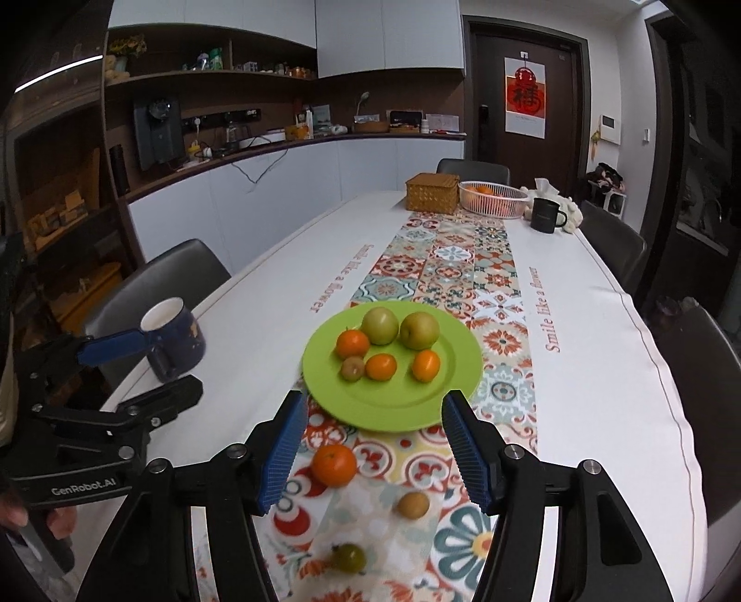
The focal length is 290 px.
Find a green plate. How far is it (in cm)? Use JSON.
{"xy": [402, 404], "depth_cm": 29.5}
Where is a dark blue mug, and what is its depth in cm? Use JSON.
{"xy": [171, 337], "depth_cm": 30.9}
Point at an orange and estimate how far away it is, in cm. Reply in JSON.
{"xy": [333, 462], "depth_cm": 21.9}
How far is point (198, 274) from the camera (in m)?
0.529
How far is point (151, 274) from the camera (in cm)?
44.0
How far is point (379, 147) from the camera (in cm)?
169.1
